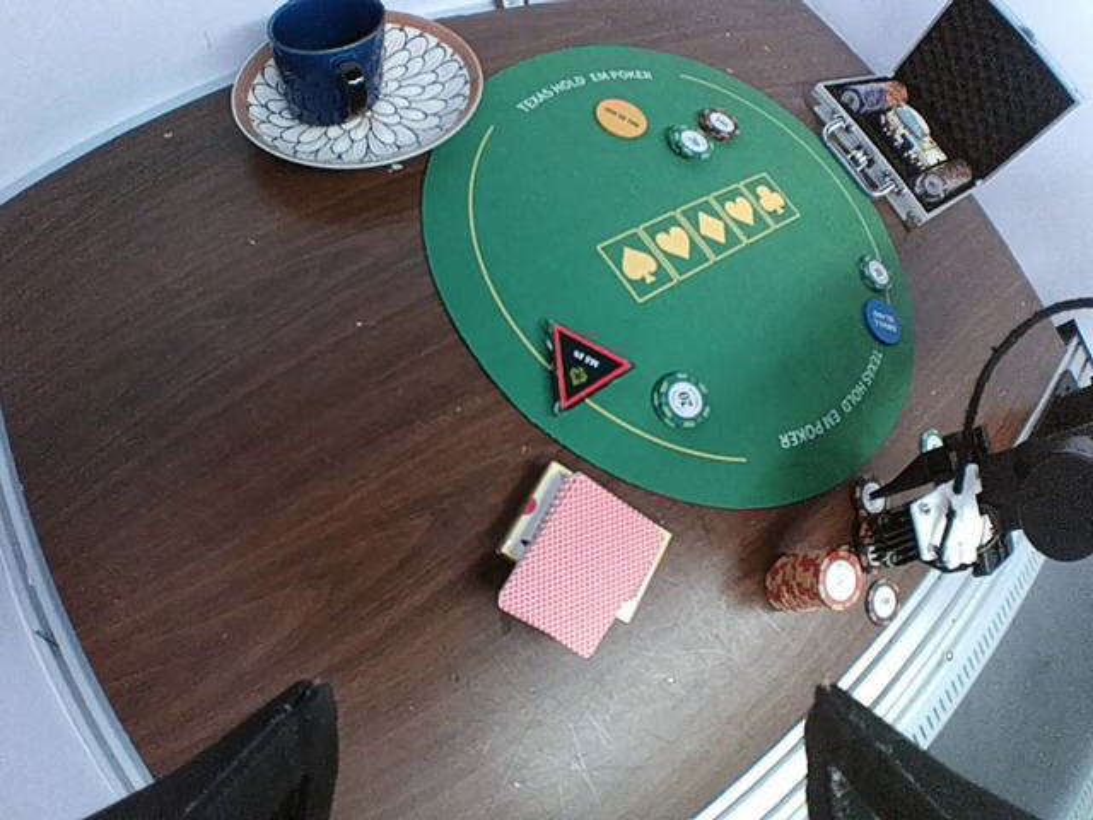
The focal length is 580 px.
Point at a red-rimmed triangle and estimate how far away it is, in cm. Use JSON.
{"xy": [591, 364], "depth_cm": 38.9}
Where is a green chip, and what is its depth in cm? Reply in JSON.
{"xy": [680, 402], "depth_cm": 40.3}
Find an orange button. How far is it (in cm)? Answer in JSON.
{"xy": [619, 117], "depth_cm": 47.9}
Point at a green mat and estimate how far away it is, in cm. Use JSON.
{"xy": [752, 340], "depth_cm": 44.3}
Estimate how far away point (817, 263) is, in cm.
49.2
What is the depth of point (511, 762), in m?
0.315
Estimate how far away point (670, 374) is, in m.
0.409
